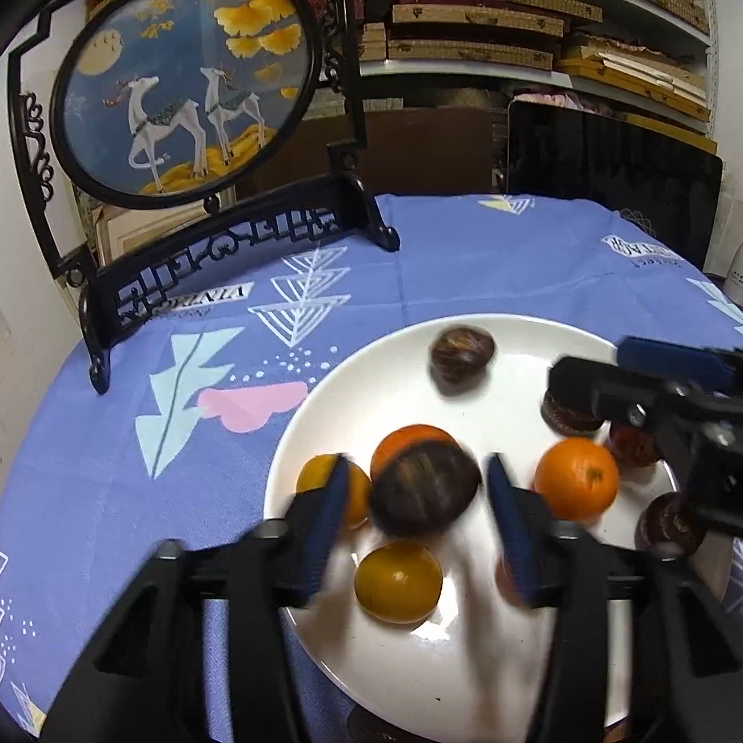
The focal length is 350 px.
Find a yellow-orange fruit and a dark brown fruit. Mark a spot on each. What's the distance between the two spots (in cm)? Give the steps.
Yellow-orange fruit: at (398, 582), depth ≈ 11.8 cm
Dark brown fruit: at (422, 489), depth ≈ 10.3 cm
Gap across the image ≈ 4.5 cm
Depth gap = 11.8 - 10.3 = 1.5 cm
Distance = √(gap across the image² + depth gap²) = √(4.5² + 1.5²) = 4.7 cm
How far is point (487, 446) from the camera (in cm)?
20.2
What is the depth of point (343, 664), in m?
0.100
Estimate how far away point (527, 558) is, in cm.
7.0
